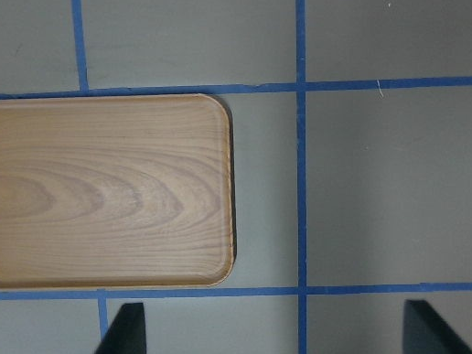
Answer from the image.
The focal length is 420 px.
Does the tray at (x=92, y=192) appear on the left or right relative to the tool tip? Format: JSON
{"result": "left"}
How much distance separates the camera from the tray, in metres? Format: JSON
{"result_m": 0.492}
